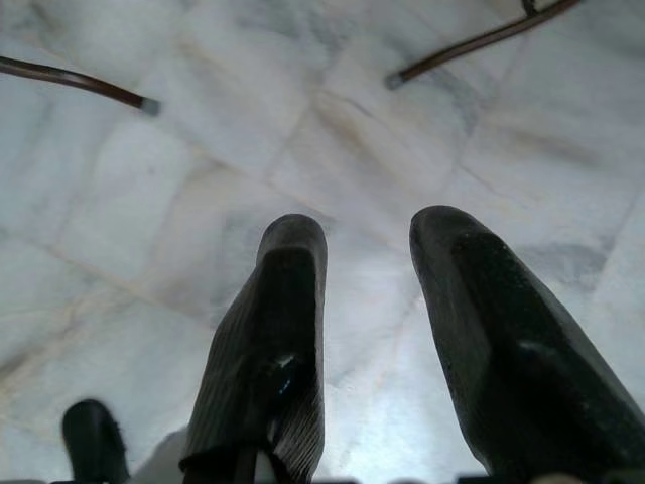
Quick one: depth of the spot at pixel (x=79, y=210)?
It's 27.3 inches away.

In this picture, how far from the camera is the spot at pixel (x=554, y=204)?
Roughly 31.5 inches.

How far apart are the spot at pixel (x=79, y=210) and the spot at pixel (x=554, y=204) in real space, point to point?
It's about 35.0 inches.

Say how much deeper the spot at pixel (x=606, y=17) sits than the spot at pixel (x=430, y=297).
Around 32.0 inches deeper.

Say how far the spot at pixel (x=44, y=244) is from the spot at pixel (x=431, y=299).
About 30.3 inches apart.

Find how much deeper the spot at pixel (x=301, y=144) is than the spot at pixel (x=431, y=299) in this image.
by 25.9 inches

